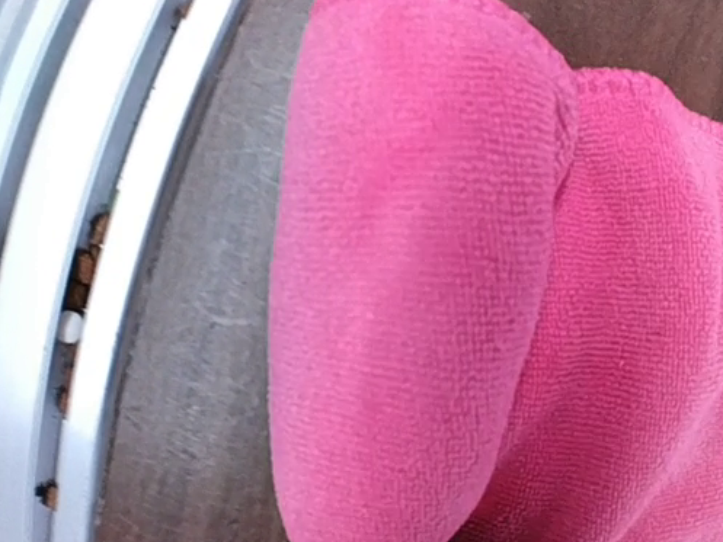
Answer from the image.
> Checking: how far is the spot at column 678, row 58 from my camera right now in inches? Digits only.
3.8
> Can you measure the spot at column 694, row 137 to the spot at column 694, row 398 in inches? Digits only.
2.1
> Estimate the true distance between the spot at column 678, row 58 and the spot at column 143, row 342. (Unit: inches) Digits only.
5.6
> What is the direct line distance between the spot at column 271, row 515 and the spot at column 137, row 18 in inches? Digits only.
4.8
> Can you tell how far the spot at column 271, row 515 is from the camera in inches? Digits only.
4.0
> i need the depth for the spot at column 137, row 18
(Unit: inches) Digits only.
3.9
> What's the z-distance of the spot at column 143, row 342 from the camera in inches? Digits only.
4.0
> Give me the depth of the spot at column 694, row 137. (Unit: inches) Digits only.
3.4
